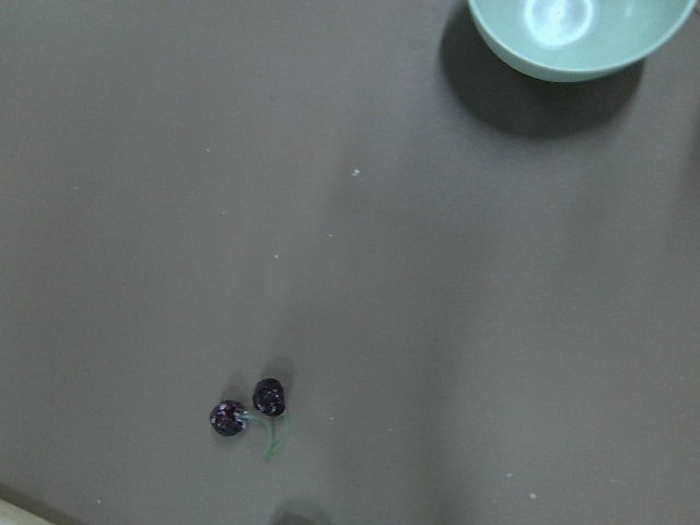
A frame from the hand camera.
How far does the spot at pixel (397, 207) sit from the spot at pixel (668, 345) in cm? -> roughly 19.7 centimeters
i need the depth for the spot at pixel (413, 60)
Measure in cm. -> roughly 36.3 centimeters
Tell me the distance from the viewpoint to the spot at pixel (397, 207). Measure in cm. -> roughly 35.7 centimeters
In three-dimensional space, how far apart are the spot at pixel (268, 245) and the spot at pixel (480, 161) in cm? -> roughly 16.2 centimeters
What's the depth of the spot at pixel (268, 245) in this frame in cm? -> roughly 36.9 centimeters
